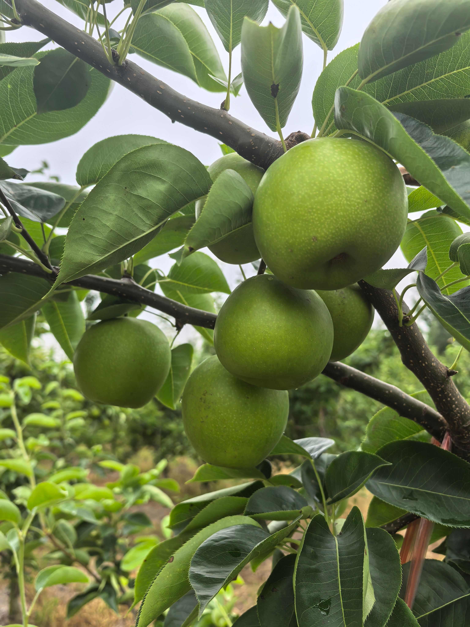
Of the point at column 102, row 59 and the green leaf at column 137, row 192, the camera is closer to the green leaf at column 137, row 192.
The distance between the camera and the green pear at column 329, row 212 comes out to 12.4 inches.
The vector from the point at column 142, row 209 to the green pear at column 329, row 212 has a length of 4.0 inches.
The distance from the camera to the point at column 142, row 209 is 13.2 inches.
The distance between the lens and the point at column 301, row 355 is 14.8 inches.
